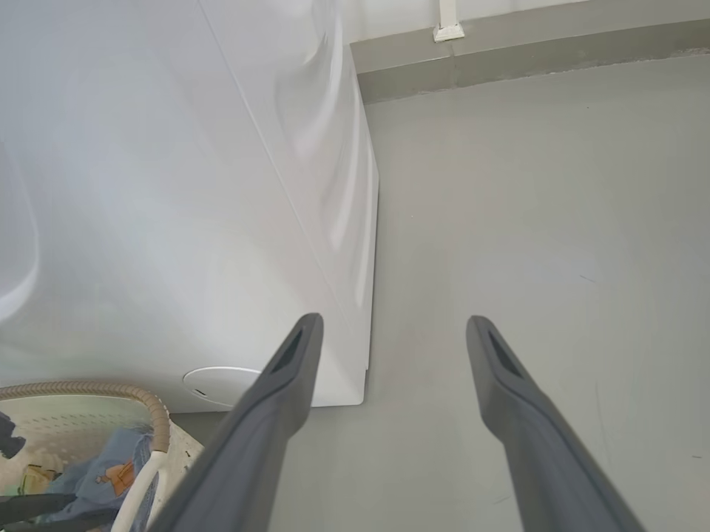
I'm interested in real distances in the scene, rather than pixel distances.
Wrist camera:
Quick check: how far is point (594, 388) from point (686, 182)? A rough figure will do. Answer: Close to 15 in.
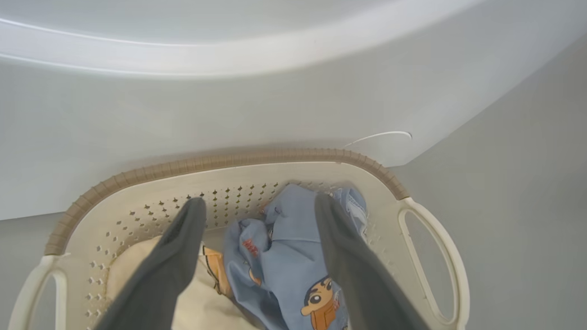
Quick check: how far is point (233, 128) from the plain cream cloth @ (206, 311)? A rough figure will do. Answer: Close to 6 in.
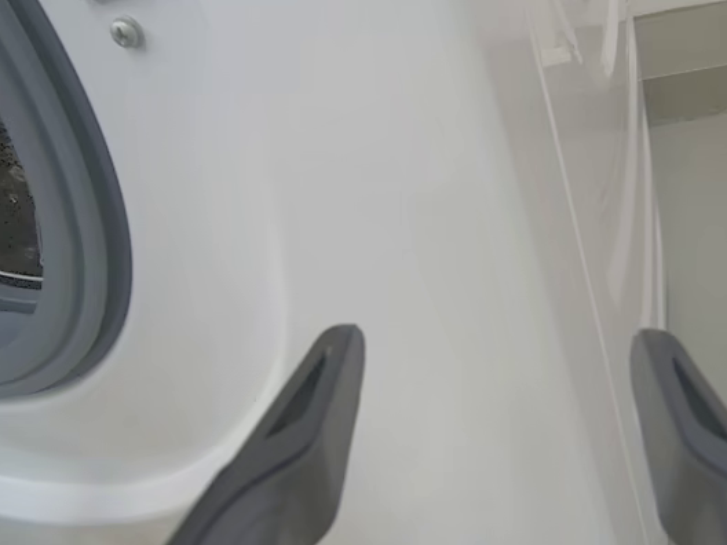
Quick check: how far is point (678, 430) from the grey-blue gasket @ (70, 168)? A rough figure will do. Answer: Close to 8 in.
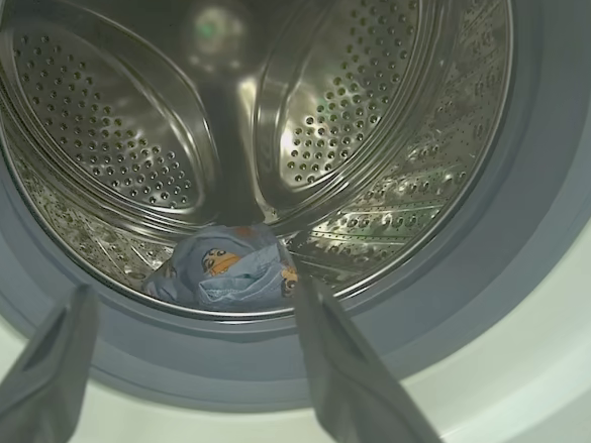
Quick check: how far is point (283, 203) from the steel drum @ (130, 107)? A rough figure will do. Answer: Close to 8 in.
